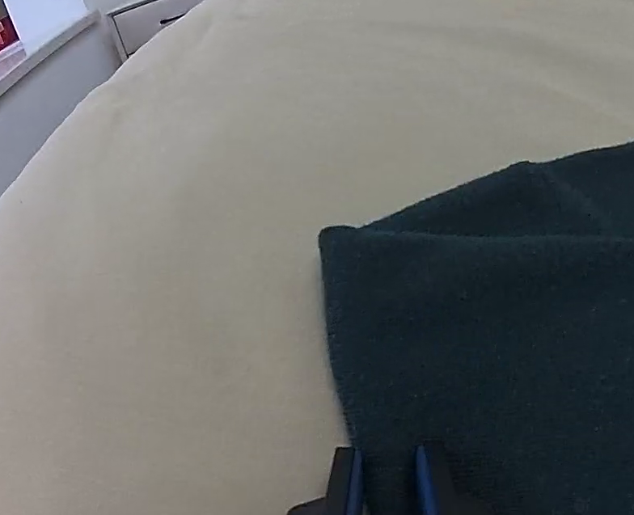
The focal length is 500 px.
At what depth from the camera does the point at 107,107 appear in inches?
13.18

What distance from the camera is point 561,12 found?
326mm

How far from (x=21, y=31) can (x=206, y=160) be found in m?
1.65

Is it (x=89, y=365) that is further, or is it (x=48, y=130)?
(x=48, y=130)

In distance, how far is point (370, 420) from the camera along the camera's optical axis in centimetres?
11.0

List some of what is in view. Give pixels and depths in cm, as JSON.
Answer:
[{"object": "beige bed", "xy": [221, 179], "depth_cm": 20.9}]

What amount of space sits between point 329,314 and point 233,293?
0.04 meters

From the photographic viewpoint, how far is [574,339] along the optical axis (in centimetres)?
11.0

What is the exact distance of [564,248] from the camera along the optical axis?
0.13 meters

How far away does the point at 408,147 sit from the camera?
198 mm

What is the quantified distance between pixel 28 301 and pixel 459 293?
16.8cm

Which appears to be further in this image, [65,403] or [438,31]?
[438,31]

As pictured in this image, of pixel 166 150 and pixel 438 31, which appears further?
pixel 438 31

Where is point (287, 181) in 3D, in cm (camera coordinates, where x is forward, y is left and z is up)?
(19.7, 1.2, 3.0)

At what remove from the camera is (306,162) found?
0.672 ft

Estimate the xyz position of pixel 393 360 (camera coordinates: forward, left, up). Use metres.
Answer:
(0.120, -0.019, -0.026)

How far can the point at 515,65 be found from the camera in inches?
9.82

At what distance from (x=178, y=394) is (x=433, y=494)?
3.03 inches
